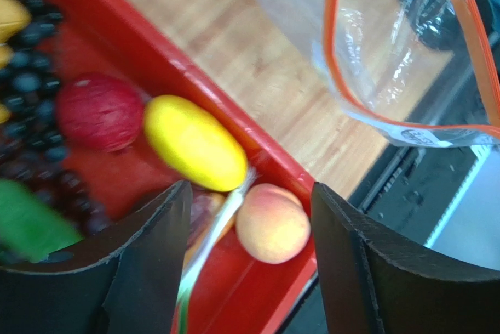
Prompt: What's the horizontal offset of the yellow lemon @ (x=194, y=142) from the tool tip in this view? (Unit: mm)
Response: 51 millimetres to the left, approximately.

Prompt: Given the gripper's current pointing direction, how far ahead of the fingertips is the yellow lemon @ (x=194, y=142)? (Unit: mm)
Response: 117 millimetres in the pointing direction.

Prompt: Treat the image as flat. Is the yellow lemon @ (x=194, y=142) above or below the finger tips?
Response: The yellow lemon @ (x=194, y=142) appears above the finger tips in the image.

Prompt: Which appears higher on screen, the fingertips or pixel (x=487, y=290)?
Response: In the picture, the fingertips appear higher than pixel (x=487, y=290).

